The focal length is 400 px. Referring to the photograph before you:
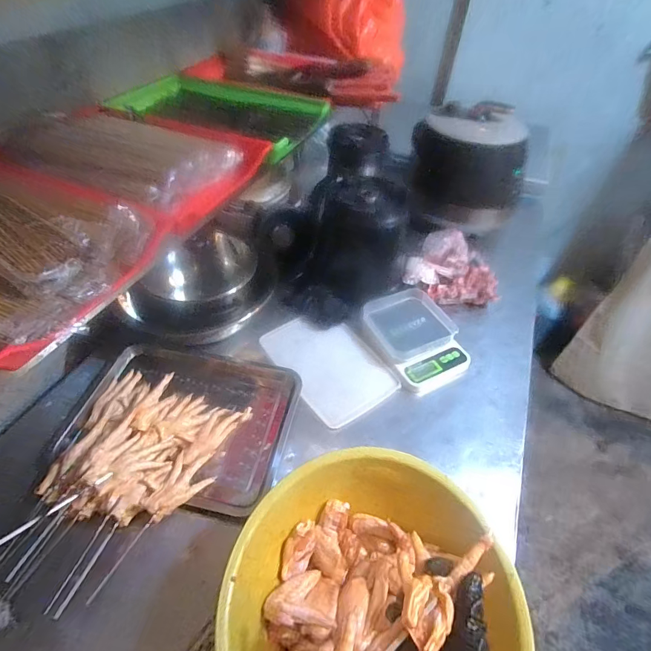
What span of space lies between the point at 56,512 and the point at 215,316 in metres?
0.37

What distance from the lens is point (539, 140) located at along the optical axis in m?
1.56

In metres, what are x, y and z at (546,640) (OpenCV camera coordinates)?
(0.621, 0.884, 1.122)

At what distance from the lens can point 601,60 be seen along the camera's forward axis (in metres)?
1.41

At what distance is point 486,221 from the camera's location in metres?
1.06

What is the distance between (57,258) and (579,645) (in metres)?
1.55

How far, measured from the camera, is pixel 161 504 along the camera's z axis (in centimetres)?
53.5

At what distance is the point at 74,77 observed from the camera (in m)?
0.62

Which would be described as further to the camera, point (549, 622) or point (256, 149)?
point (549, 622)

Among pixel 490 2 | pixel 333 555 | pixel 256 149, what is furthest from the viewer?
pixel 490 2

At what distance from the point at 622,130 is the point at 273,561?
186.6cm

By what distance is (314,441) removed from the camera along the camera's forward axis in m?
0.65

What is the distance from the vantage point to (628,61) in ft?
4.60

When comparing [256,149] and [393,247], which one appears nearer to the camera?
[256,149]

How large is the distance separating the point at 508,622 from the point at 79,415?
64.4cm

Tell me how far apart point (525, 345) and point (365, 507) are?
504 millimetres

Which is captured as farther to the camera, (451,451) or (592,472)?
(592,472)

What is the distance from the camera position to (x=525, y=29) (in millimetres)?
1426

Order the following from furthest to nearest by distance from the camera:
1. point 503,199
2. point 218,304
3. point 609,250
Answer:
1. point 609,250
2. point 503,199
3. point 218,304

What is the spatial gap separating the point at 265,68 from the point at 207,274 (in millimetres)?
487

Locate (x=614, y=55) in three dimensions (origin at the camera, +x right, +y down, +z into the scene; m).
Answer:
(1.012, -0.944, 1.400)

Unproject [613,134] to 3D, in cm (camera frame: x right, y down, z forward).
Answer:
(109.4, -72.7, 151.7)

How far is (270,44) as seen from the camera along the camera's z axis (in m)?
0.93
